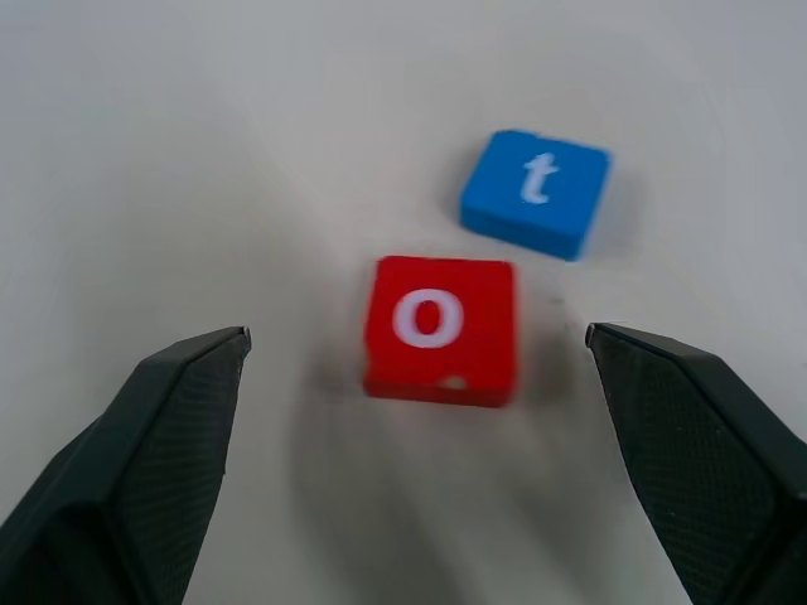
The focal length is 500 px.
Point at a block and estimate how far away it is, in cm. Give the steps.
Position in the image: (440, 328)
Opposite edges: (364, 327), (514, 335)
Size in the image = sqrt((514 - 364)^2 + (335 - 327)^2) = 150 px
True size ≈ 3.2 cm
Distance from the camera = focal length * true size / size in the image = 500 * 3.2 / 150 = 10.7 cm
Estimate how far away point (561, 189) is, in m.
0.122
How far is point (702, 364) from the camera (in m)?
0.072
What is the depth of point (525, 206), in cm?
12.1
